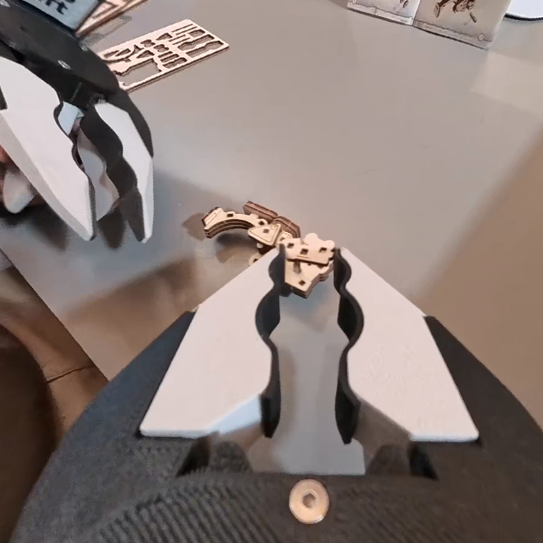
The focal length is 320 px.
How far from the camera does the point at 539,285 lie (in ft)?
0.568

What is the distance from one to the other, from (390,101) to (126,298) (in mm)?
271

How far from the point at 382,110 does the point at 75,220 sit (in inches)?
9.90

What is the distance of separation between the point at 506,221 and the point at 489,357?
0.325 ft

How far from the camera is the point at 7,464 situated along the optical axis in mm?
197

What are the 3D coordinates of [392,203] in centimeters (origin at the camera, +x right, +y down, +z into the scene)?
(8.8, -4.9, 22.3)

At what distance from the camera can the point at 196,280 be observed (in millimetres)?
212

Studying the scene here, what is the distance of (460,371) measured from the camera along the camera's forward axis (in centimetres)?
7.1

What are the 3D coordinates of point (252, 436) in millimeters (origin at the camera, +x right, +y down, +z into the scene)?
(-4, 37, 72)

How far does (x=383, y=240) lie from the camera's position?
207mm

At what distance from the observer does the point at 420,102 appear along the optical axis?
277mm

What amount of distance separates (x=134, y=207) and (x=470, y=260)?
0.199 m

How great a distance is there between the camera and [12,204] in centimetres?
19.2

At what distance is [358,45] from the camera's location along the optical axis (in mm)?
341

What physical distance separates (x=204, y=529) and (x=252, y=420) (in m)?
0.023

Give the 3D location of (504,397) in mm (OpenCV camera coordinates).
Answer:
(51, 27, 64)

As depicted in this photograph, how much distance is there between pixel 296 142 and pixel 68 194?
6.85 inches

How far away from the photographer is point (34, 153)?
0.162m
